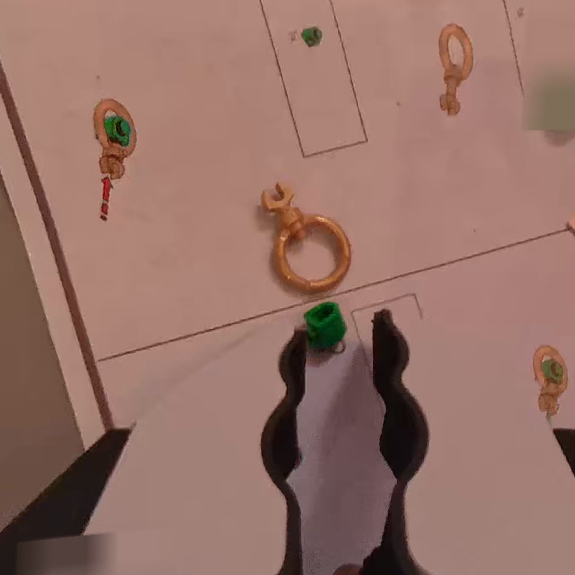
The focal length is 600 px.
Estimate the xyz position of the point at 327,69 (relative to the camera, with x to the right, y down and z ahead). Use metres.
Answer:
(0.012, -0.054, 0.163)

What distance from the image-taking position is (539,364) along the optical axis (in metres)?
0.15

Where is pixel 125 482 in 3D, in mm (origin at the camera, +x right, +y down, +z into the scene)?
(-22, 28, 83)

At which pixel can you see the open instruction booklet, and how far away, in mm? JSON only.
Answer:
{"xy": [176, 60], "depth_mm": 161}

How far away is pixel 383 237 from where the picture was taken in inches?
6.09

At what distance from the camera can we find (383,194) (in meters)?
0.16

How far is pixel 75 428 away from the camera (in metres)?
0.14

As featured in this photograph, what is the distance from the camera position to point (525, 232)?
0.16 metres

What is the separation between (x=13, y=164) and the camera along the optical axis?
0.15m

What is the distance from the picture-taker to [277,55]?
0.16 metres

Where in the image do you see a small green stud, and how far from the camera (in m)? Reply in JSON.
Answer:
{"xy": [323, 326], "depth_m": 0.141}

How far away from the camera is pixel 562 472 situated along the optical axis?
0.08 m
